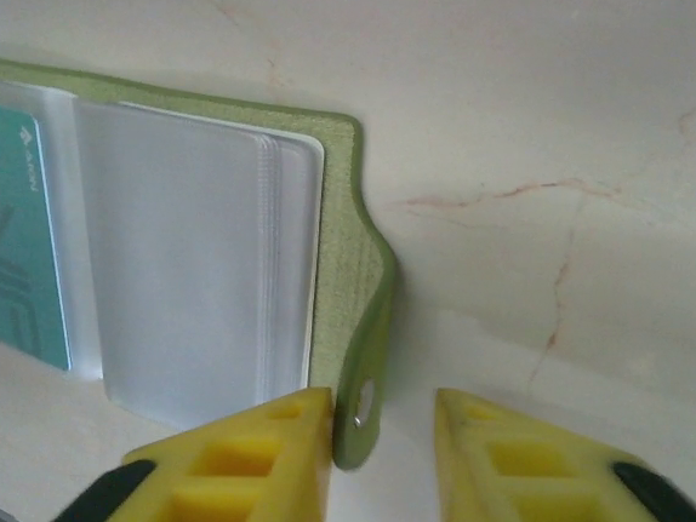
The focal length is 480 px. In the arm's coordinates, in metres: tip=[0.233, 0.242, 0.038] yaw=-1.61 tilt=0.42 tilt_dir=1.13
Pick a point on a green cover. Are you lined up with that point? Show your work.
Green cover: pixel (357, 262)
Where the gripper would land: (425, 346)
Offset right in the image ≈ -0.018 m
Offset up in the image ≈ 0.020 m
Image right, in the arm's axes = (cos(yaw), sin(yaw)) = (cos(-1.61), sin(-1.61)) = (-0.039, -0.999)
Image up, in the arm's axes = (-sin(yaw), cos(yaw)) = (0.999, -0.039)
Move = offset right * image right + offset up * image up = -0.018 * (-0.039, -0.999) + 0.020 * (0.999, -0.039) = (0.021, 0.017) m
Target = tip + move = (0.233, 0.242) + (0.021, 0.017) = (0.254, 0.259) m
Length of the move = sqrt(0.021^2 + 0.017^2) = 0.027 m
Lined up (within 0.02 m)? 0.027 >= 0.02, so no
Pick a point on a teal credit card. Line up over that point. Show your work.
Teal credit card: pixel (28, 320)
Where the gripper would land: (425, 346)
Offset right in the image ≈ -0.134 m
Offset up in the image ≈ -0.013 m (measured parallel to the ground, though from here the point appears above the landing spot)
Image right, in the arm's axes = (cos(yaw), sin(yaw)) = (cos(-1.61), sin(-1.61)) = (-0.039, -0.999)
Image up, in the arm's axes = (-sin(yaw), cos(yaw)) = (0.999, -0.039)
Move = offset right * image right + offset up * image up = -0.134 * (-0.039, -0.999) + (-0.013) * (0.999, -0.039) = (-0.008, 0.134) m
Target = tip + move = (0.233, 0.242) + (-0.008, 0.134) = (0.225, 0.376) m
Length of the move = sqrt((-0.008)^2 + 0.134^2) = 0.134 m
Lined up before the move (within 0.02 m)? 0.134 >= 0.02, so no
